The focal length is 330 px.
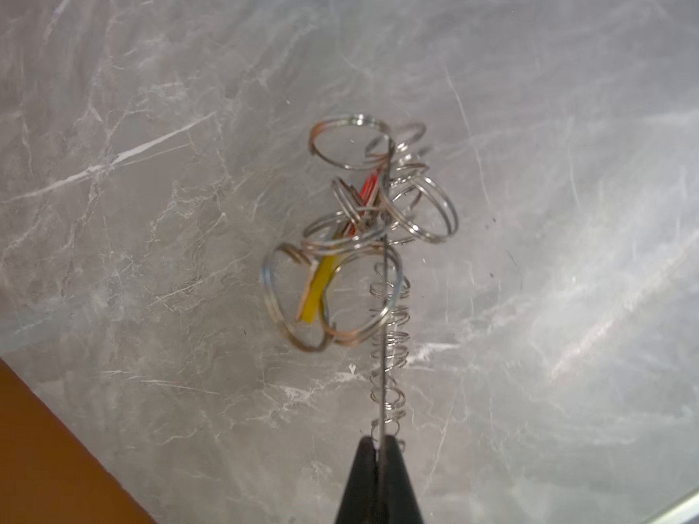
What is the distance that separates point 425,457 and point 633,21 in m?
0.271

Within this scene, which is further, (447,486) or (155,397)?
(155,397)

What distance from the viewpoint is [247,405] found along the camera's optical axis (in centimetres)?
32.1

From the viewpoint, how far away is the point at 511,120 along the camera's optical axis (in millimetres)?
169

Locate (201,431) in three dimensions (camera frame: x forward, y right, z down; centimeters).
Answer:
(36.4, -15.4, 16.7)

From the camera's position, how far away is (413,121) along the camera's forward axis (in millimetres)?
192

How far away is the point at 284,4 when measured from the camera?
0.211 m

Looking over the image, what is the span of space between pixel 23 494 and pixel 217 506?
0.303 m

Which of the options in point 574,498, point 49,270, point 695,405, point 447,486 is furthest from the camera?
point 49,270

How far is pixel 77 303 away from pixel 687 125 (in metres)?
0.547

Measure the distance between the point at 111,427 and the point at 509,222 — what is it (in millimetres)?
521

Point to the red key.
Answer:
(368, 186)

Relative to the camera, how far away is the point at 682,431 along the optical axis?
0.543 ft

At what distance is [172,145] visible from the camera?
0.927 ft

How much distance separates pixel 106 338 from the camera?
400 mm

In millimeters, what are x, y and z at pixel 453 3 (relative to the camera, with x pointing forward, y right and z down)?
(169, 55, -126)

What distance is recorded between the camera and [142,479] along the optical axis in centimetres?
44.8

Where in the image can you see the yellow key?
(318,292)

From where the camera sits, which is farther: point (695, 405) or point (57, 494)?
point (57, 494)
